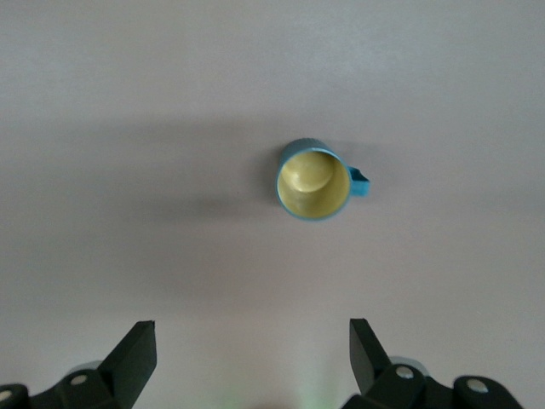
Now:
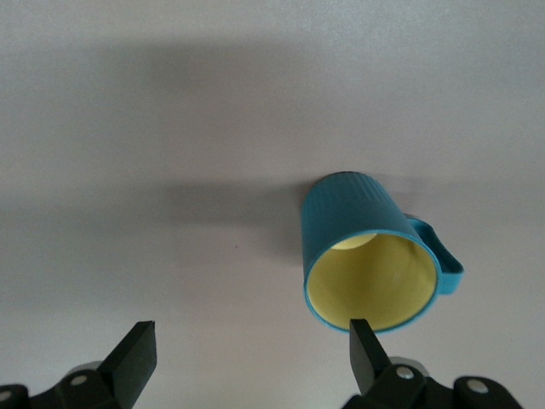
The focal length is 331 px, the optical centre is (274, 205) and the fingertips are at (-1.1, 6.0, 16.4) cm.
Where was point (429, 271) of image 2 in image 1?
[344, 179]
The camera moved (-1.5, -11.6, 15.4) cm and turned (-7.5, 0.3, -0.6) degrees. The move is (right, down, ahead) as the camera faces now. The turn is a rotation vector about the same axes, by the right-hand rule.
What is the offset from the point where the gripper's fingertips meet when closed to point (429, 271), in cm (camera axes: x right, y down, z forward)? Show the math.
In image 1: (344, 179)
Lens distortion: small
Without the rotation = (344, 179) rotated by (7.5, -0.3, 0.6) degrees = (344, 135)
Disparity in y = 135 - 271 = -136 px
Pixels from centre = 135 - 205 = -70 px
Depth = (focal length * move down - pixels from centre * move ahead) / disparity = (331 * (-11.6) - (-70) * 15.4) / (-136) = (-3839.6 - (-1078)) / (-136) = -2761.6 / (-136) = 20.3 cm
Right of the camera = (x - centre x) * depth / focal length = (429 - 274) * 20.3 / 331 = 9.5 cm
Down from the camera = (y - centre y) * depth / focal length = (271 - 205) * 20.3 / 331 = 4.0 cm
Offset = (right, down, depth) - fingertips = (9.5, 4.0, 20.3) - (-1.1, 6.0, 16.4) = (10.6, -2.0, 3.9) cm
Is that point where the fingertips would close? no
